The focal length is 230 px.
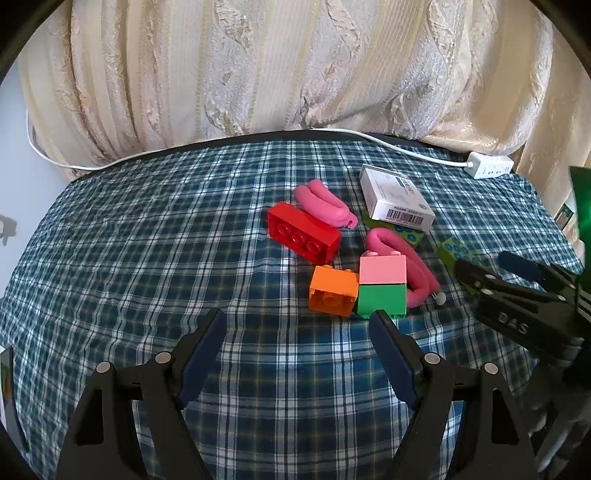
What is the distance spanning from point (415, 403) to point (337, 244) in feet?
0.45

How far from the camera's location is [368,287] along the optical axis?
0.14m

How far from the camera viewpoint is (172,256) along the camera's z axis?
0.20m

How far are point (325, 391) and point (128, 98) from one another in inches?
20.96

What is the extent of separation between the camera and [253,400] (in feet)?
0.40

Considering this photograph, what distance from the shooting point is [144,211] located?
0.25m

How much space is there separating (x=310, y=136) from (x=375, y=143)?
118mm

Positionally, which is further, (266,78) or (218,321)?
(266,78)

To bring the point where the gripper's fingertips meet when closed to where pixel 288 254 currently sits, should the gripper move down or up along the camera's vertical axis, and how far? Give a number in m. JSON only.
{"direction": "up", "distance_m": 0.031}

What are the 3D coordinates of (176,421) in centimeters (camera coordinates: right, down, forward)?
(-3.3, 4.7, 4.2)

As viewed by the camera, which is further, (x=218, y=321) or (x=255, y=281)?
(x=255, y=281)

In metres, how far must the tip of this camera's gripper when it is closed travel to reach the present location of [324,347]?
0.04

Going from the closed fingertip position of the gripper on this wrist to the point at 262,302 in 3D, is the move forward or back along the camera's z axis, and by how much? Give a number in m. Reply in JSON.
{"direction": "forward", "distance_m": 0.038}

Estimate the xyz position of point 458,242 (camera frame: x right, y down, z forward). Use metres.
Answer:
(0.165, -0.008, 0.189)

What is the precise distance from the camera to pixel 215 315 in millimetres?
97

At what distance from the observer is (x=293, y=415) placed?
0.12 m

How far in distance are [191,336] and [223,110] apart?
393 millimetres

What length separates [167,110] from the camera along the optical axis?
0.31 meters

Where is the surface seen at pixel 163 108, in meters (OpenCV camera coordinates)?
(-0.245, -0.262, 0.306)

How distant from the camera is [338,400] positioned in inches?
4.80

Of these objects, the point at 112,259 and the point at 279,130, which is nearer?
the point at 112,259

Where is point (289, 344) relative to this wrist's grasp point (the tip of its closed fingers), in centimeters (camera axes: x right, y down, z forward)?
(-0.4, 3.0, 1.7)

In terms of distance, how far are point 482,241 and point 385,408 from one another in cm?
22.4

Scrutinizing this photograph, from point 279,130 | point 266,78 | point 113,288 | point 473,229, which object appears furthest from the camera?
point 279,130

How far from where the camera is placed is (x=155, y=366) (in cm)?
6.2

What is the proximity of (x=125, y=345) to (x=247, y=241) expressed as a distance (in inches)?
5.89

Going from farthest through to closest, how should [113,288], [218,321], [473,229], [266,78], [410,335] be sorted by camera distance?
[266,78] > [473,229] > [113,288] > [410,335] > [218,321]
